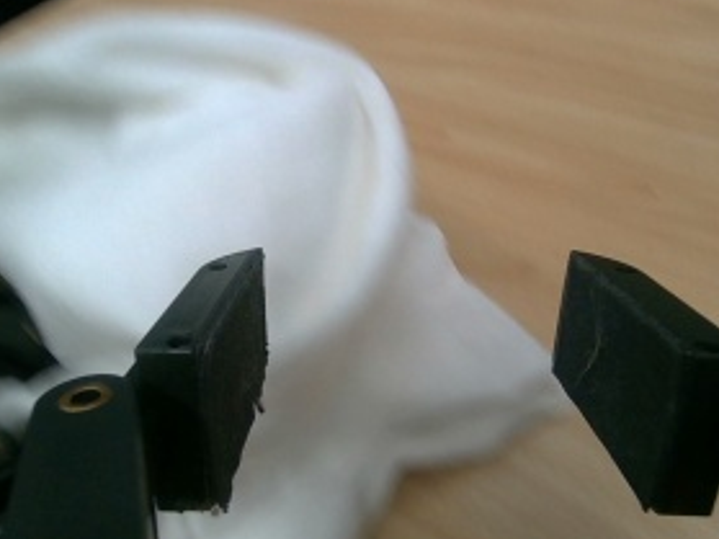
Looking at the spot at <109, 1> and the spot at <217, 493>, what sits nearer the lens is the spot at <217, 493>.
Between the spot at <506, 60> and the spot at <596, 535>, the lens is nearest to the spot at <596, 535>.
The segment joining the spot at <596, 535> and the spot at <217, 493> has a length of 12.5 centimeters.
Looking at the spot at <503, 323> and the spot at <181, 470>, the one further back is the spot at <503, 323>.
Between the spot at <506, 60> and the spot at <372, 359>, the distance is 21.1 centimeters.
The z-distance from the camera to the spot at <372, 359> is 18.6 centimeters.
